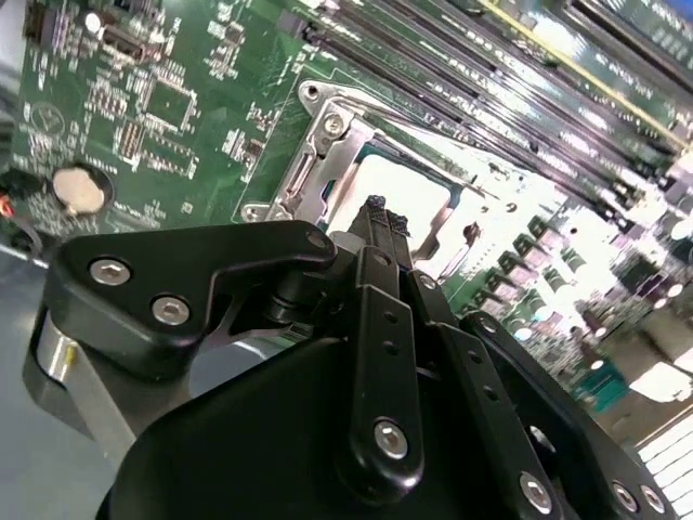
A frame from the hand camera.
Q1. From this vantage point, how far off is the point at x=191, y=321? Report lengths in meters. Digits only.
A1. 0.071

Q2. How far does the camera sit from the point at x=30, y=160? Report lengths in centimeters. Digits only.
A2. 17.3

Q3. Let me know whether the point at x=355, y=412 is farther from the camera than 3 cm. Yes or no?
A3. yes

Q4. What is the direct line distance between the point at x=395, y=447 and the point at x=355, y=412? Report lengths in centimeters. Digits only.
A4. 0.8

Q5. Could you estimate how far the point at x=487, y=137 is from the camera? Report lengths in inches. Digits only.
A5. 6.4

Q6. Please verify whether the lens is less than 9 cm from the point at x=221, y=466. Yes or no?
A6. yes

